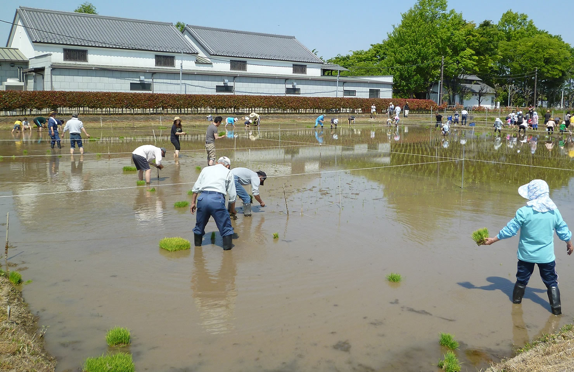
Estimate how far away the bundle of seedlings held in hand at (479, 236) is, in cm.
654.3
